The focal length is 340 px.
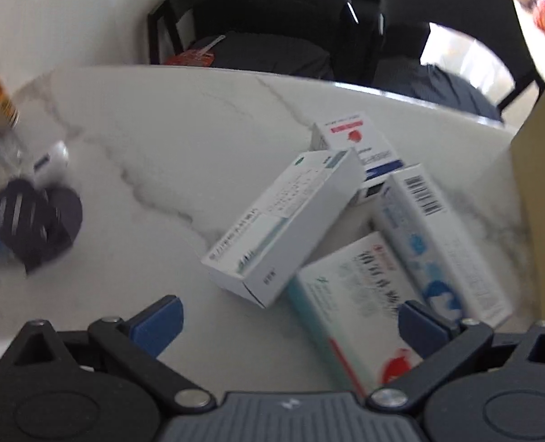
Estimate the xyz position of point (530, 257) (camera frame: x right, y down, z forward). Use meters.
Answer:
(0.268, 0.038, 0.275)

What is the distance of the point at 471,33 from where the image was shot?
766 mm

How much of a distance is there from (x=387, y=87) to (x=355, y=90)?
0.54m

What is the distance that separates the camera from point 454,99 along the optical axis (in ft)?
2.67

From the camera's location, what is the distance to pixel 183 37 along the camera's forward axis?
35.71 inches

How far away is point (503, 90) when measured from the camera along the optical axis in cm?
158.0

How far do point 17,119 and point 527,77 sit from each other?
1147 mm

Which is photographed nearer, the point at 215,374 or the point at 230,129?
the point at 215,374

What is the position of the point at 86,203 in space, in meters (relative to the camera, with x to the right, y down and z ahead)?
(-0.181, -0.017, 0.292)

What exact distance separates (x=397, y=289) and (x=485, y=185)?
196mm

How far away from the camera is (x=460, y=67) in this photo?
1641mm

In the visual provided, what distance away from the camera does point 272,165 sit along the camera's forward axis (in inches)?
12.46

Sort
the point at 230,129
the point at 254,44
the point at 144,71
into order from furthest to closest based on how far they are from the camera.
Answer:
1. the point at 254,44
2. the point at 144,71
3. the point at 230,129

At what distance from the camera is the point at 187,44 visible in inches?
37.75

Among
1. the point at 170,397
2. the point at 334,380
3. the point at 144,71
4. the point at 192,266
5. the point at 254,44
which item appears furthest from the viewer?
the point at 254,44

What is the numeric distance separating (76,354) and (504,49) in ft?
3.71

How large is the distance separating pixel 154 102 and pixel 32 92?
0.22 meters

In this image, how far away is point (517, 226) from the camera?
29.3 centimetres

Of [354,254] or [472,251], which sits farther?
[354,254]

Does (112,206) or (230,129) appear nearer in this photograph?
(112,206)

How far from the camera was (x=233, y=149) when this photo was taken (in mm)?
325

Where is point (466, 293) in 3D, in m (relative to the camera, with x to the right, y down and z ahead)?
(0.118, 0.044, 0.179)

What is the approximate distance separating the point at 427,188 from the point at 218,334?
185 mm
